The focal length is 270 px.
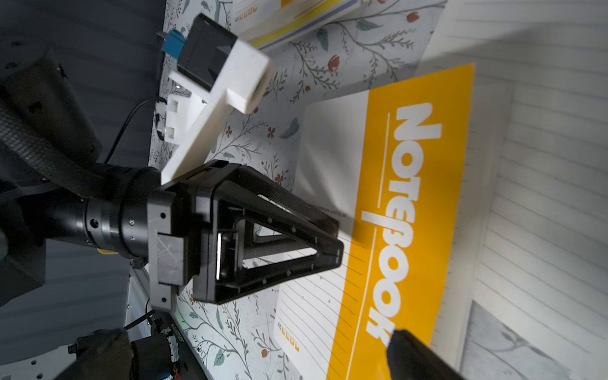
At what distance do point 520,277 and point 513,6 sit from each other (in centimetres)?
13.2

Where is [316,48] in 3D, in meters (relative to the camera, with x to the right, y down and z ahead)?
(0.009, -0.120, 0.251)

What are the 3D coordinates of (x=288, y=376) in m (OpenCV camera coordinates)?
(-0.017, 0.164, 0.253)

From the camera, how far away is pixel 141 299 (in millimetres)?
542

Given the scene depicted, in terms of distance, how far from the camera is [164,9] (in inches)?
21.40

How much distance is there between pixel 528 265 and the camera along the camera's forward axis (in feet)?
0.505

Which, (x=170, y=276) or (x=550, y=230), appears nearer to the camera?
(x=170, y=276)

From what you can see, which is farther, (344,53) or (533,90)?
(344,53)

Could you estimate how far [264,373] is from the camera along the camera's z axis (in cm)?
27.5

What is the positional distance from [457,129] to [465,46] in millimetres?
56

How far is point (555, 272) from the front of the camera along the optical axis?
0.486 feet

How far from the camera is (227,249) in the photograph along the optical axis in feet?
0.475

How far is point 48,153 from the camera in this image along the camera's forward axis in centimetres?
10.6

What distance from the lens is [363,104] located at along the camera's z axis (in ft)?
0.672

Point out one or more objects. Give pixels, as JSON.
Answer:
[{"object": "yellow band", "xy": [417, 204]}]

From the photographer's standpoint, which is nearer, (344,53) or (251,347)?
(344,53)

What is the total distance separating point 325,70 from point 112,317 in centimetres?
73.5

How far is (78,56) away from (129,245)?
0.527 m
